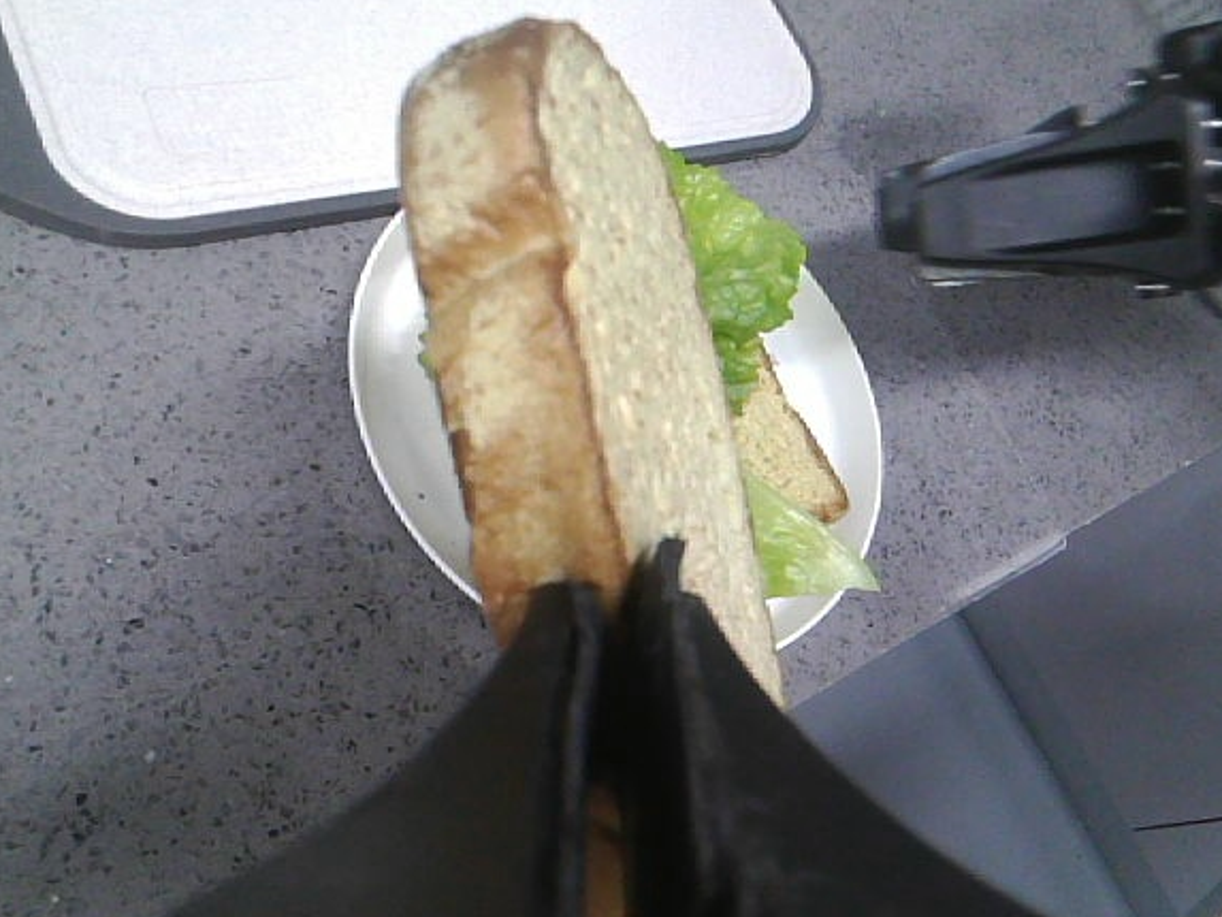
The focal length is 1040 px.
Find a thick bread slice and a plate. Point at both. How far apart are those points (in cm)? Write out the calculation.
Thick bread slice: pixel (587, 414), depth ≈ 11.6 cm
Plate: pixel (819, 365), depth ≈ 38.1 cm
Difference in the image plane ≈ 7.7 cm
Depth difference = 38.1 - 11.6 = 26.5 cm
Total distance = √(difference in the image plane² + depth difference²) = √(7.7² + 26.5²) = 27.6 cm
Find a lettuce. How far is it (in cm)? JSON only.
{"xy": [747, 254], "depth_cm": 33.6}
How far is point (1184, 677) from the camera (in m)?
1.191
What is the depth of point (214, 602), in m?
0.273
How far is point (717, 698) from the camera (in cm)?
9.4
